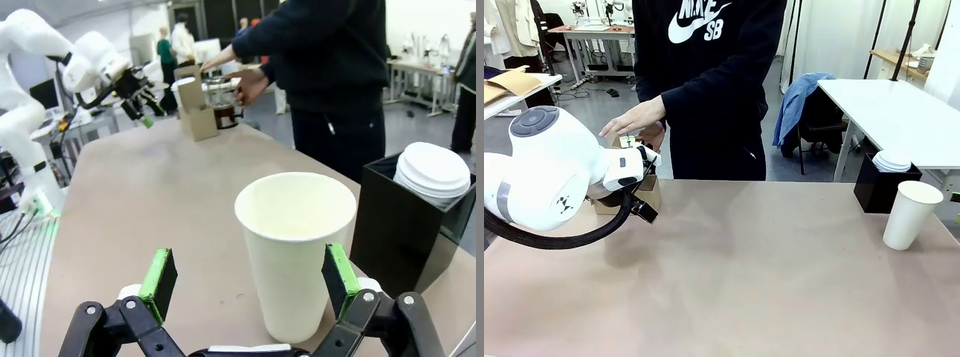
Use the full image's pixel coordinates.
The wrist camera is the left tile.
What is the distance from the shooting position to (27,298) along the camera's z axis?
49.1cm

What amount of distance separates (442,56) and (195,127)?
17.972ft

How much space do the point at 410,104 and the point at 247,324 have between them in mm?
5672

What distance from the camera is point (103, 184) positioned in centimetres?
65.3

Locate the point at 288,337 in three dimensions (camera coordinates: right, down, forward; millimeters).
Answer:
(51, 154, 240)

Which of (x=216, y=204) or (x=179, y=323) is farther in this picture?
(x=216, y=204)

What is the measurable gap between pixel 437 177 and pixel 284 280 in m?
0.18

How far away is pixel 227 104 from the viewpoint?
877mm

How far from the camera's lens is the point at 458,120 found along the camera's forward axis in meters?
2.46

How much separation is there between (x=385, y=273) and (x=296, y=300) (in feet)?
0.50

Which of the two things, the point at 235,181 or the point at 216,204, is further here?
the point at 235,181

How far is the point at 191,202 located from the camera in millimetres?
524

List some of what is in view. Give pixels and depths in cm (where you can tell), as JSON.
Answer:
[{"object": "drink", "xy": [220, 101]}, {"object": "cup", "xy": [298, 252], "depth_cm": 16.6}]

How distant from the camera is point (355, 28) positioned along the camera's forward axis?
50.9cm

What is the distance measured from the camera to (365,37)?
1.705 feet

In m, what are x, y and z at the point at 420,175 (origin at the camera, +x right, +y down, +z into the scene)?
(0.183, -0.010, 0.228)

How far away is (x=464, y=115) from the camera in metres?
2.35

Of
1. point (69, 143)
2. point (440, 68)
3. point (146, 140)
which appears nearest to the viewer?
point (146, 140)
